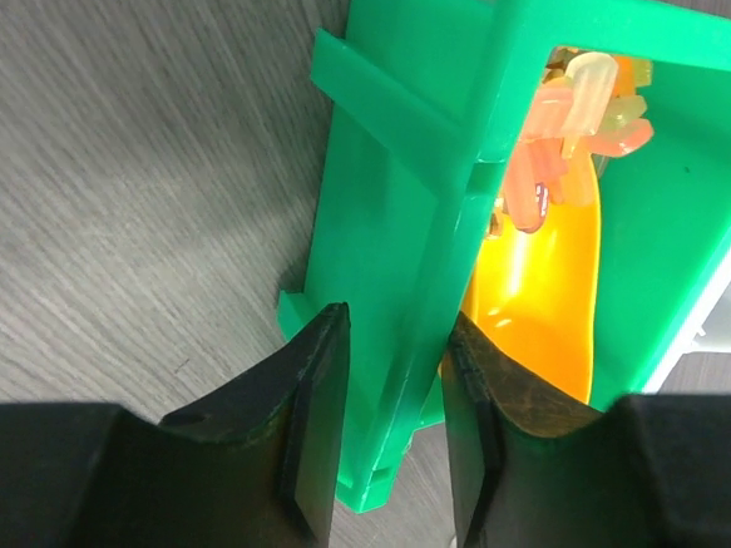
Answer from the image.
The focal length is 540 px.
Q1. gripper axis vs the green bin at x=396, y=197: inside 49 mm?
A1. Yes

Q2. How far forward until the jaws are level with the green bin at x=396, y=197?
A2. Approximately 10 mm

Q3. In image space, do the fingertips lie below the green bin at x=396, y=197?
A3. Yes

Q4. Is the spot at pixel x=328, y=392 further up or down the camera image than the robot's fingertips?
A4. Down

